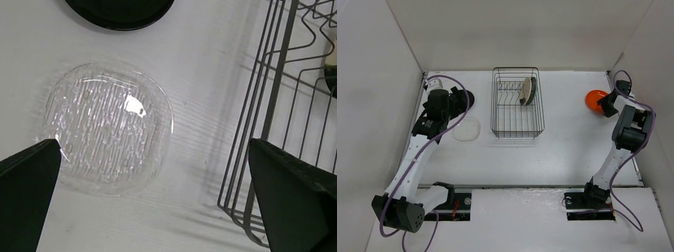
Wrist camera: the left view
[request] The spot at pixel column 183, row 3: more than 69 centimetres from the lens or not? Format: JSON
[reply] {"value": false}
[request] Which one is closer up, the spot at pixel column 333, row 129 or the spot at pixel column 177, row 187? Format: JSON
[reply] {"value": "spot at pixel column 177, row 187"}
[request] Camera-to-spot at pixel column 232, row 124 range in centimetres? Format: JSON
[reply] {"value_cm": 42.0}
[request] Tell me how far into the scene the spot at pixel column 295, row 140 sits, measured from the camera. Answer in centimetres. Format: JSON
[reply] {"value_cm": 44.9}
